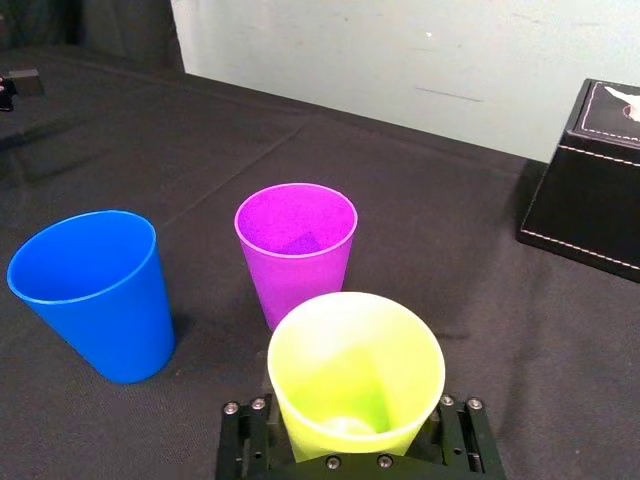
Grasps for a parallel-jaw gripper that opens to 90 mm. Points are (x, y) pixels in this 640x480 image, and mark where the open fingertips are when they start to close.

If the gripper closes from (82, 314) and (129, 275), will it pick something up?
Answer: No

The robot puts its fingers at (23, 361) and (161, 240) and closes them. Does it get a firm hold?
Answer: Yes

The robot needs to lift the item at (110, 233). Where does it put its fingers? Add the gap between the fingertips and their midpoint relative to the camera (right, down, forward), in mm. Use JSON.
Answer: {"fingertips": [[13, 337], [185, 258]], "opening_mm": 85, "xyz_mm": [-111, 25, 201]}

